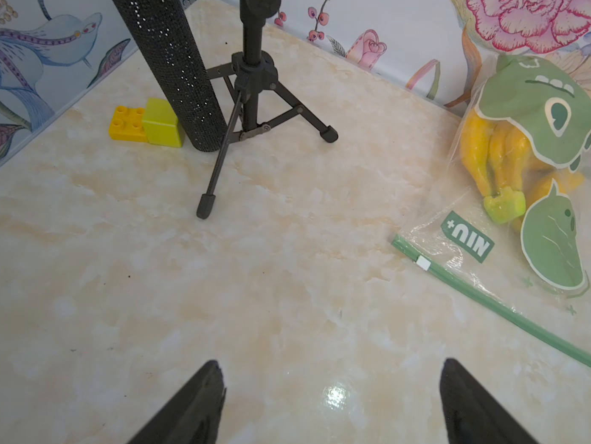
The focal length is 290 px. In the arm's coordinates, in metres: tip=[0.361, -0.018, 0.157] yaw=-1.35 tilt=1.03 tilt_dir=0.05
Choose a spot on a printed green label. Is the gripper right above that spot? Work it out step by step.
Printed green label: at (457, 229)
Going straight down, the gripper lands at: (279, 387)
Gap right in the picture ≈ 0.168 m
Gap up in the picture ≈ 0.135 m
Picture right, in the arm's axes = (cos(yaw), sin(yaw)) = (cos(-1.35), sin(-1.35)) = (0.219, -0.976)
Picture up, in the arm's axes = (-sin(yaw), cos(yaw)) = (0.976, 0.219)
Move = gap right × picture right + gap up × picture up = 0.168 × (0.219, -0.976) + 0.135 × (0.976, 0.219) = (0.169, -0.134) m
Target = tip + move = (0.361, -0.018) + (0.169, -0.134) = (0.530, -0.152) m
Length of the move = √(0.169² + (-0.134)²) = 0.216 m
Lined up (within 0.02 m)? 0.216 ≥ 0.02, so no
